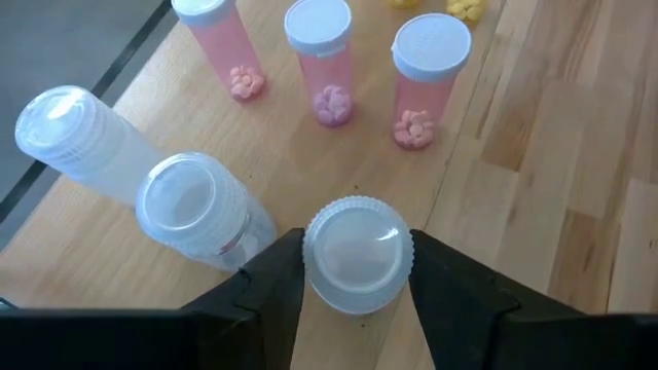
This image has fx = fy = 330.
Between the spot at pixel 51,288 and the spot at pixel 488,287, the one that comes first in depth is the spot at pixel 488,287.
Between the spot at pixel 174,255 and the spot at pixel 188,186, the one that comes first in depth is the spot at pixel 188,186.
Between the spot at pixel 553,232 and the spot at pixel 386,334, the one that comes first in depth is the spot at pixel 386,334.
The spot at pixel 239,262 appears at a camera distance of 0.142 meters.
From the spot at pixel 51,288 to the spot at pixel 239,262 it is 0.103 meters.
Measured in 3D, the distance from the spot at pixel 188,186 to the spot at pixel 174,255 is 0.068 meters.
